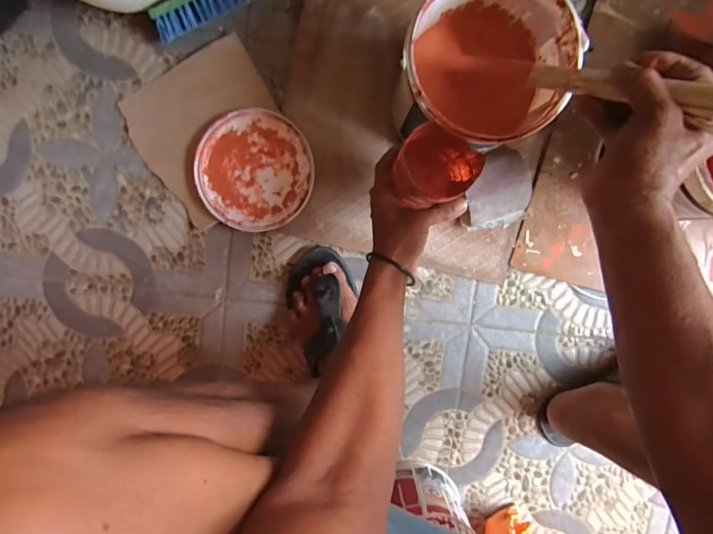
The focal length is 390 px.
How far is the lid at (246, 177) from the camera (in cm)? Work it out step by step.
Edge pixels: (253, 108), (253, 232)
Actual size ≈ 18.8 cm
Size in the image = 232 − 108 = 124 px
Distance = focal length × actual size ÷ size in the image = 390 × 18.8 ÷ 124 = 59.1 cm
